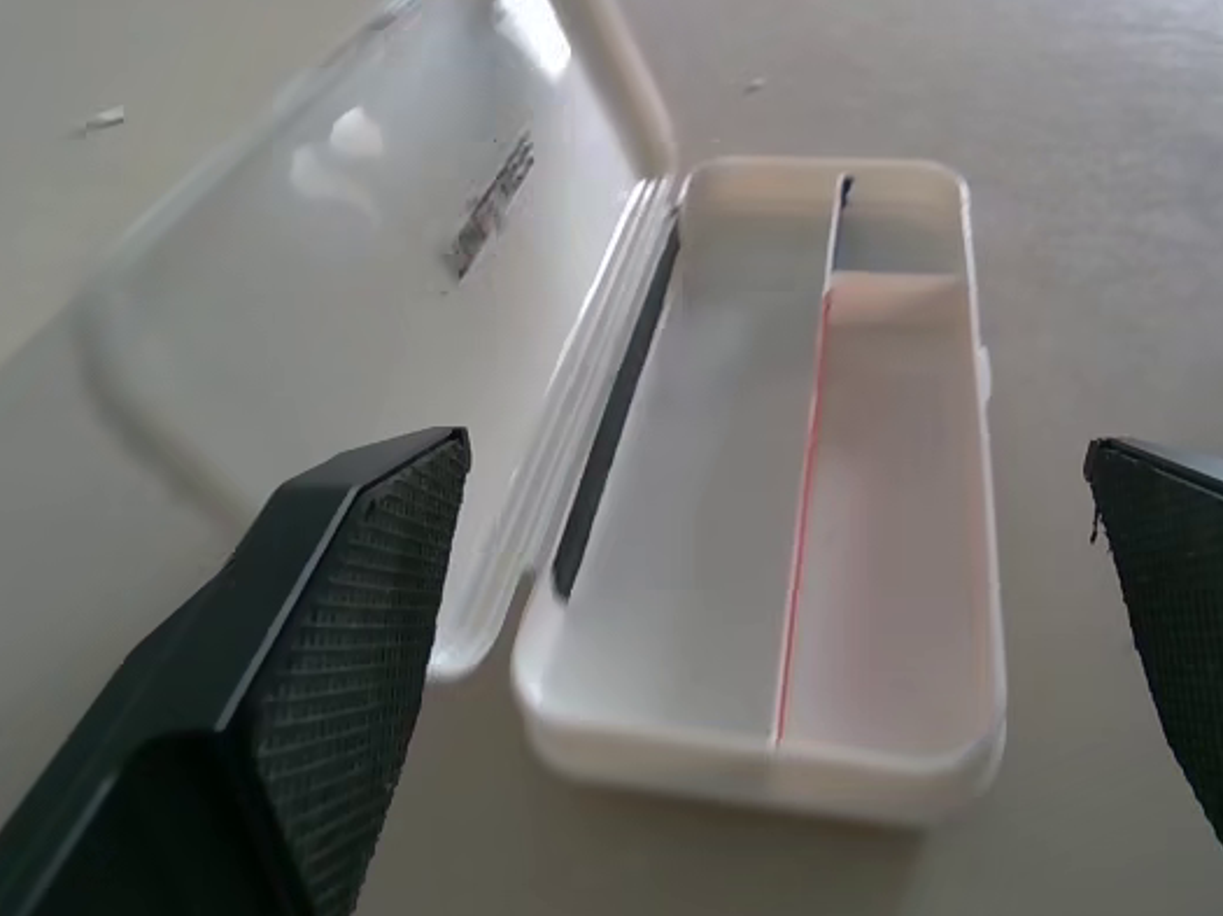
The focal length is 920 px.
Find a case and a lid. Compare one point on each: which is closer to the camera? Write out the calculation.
Case: at (711, 378), depth ~ 23.0 cm
Lid: at (422, 250), depth ~ 18.3 cm
Comparison: 18.3 < 23.0
Answer: lid
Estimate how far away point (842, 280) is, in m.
0.25
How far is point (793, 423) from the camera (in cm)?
21.5
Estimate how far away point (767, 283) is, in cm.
25.9
